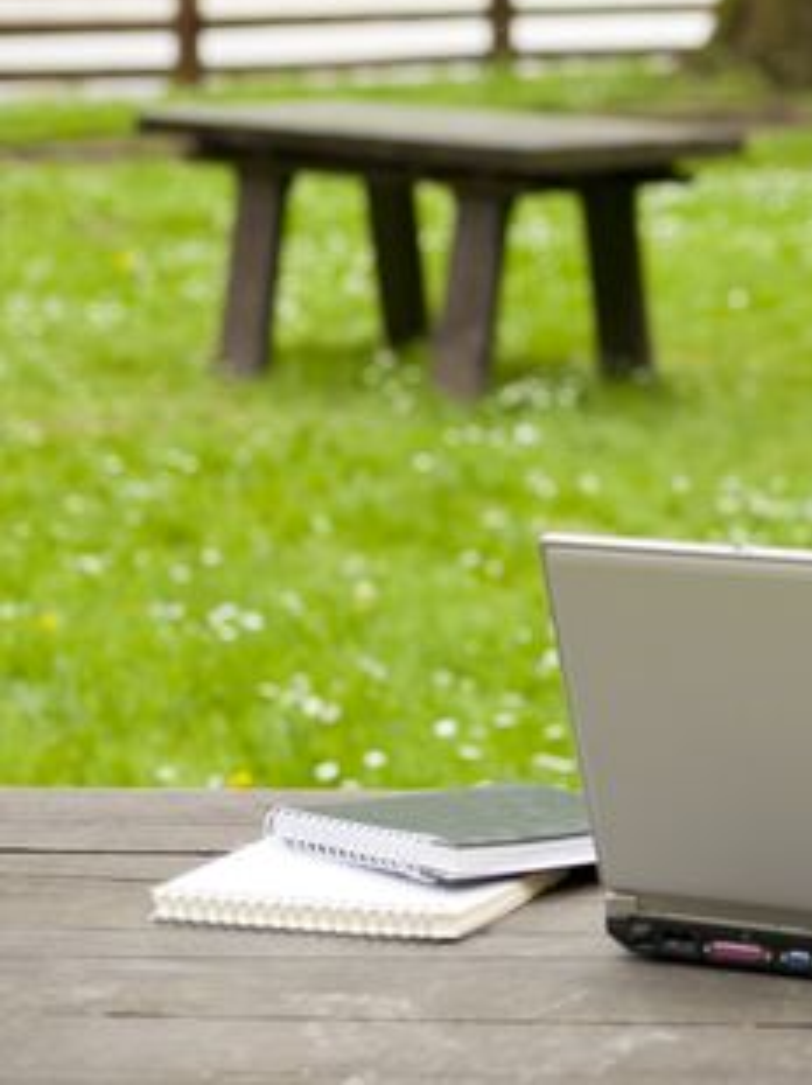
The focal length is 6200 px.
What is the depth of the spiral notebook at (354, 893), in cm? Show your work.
Endpoints: (171, 878), (527, 904)
True size ≈ 32.2 cm
Size in the image = sqrt((527 - 171)^2 + (904 - 878)^2) = 357 px
Depth = focal length * true size / size in the image = 6200 * 32.2 / 357 = 559.2 cm
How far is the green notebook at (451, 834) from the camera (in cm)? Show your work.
Endpoints: (265, 834), (584, 802)
True size ≈ 29.6 cm
Size in the image = sqrt((584 - 265)^2 + (834 - 802)^2) = 321 px
Depth = focal length * true size / size in the image = 6200 * 29.6 / 321 = 571.7 cm
